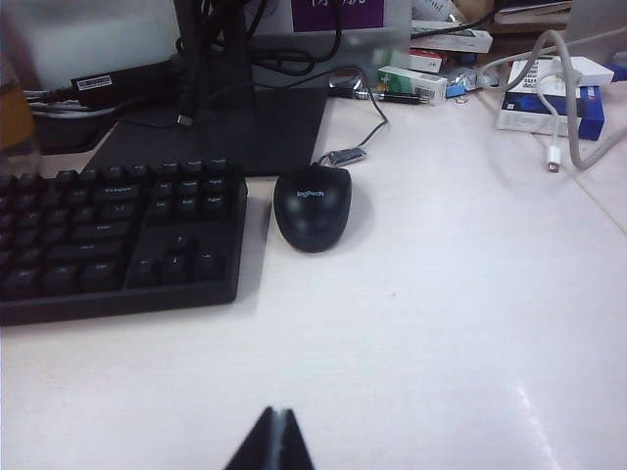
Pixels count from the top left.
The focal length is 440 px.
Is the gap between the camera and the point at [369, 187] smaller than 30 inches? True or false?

True

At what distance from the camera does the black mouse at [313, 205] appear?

It's 12.8 inches away.

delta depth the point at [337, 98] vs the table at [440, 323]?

Roughly 12.2 inches.

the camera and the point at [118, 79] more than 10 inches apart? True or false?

True

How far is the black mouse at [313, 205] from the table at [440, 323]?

Around 4.8 inches.

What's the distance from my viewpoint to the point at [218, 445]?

8.6 inches or so.

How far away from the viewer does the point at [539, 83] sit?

Its depth is about 19.6 inches.

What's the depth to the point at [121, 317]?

It's roughly 11.4 inches from the lens.

